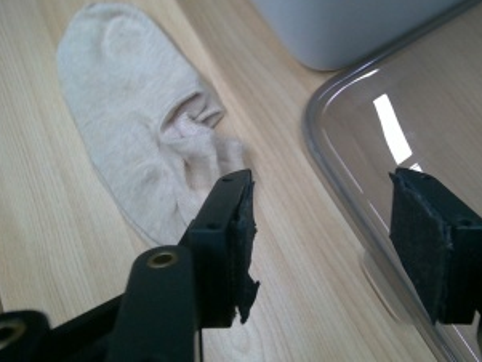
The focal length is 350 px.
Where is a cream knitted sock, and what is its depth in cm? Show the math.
Position in the image: (144, 109)
Endpoints: (89, 152), (199, 80)
Span in the image = sqrt((199 - 89)^2 + (152 - 80)^2) = 131 px
True span: about 8.4 cm
Depth = focal length * true span / span in the image = 350 * 8.4 / 131 = 22.4 cm
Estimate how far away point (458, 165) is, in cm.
19.7
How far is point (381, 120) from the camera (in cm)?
20.9
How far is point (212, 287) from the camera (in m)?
0.07
